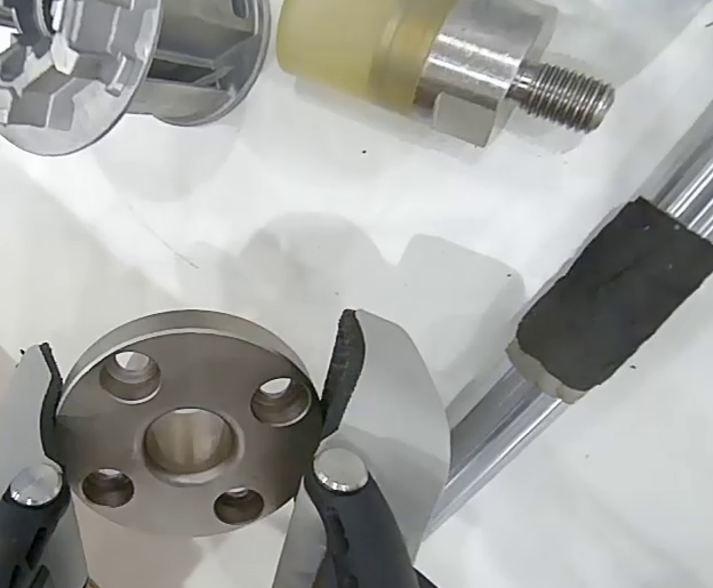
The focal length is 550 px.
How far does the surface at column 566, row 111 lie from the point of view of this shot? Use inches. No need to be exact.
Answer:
4 inches
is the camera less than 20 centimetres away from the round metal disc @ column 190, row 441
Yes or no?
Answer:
yes
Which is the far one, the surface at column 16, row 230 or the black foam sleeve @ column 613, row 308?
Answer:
the surface at column 16, row 230
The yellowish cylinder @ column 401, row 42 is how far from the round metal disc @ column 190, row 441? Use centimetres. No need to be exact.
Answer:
9 centimetres
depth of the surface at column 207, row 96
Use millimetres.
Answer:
130 millimetres
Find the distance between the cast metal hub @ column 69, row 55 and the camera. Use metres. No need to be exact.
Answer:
0.08 metres
